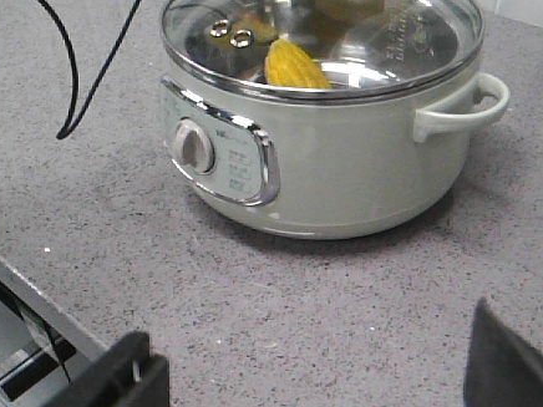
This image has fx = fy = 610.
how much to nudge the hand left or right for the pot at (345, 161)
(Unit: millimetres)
right: 24 mm

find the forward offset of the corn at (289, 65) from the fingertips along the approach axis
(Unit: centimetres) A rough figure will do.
about 41 cm

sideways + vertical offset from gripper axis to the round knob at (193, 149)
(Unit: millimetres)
left: 79 mm / down: 43 mm

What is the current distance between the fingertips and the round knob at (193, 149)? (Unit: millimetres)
about 322 mm

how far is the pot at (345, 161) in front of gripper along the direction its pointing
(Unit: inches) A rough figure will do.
about 11 in

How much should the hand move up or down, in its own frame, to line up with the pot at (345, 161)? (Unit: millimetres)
down: 43 mm

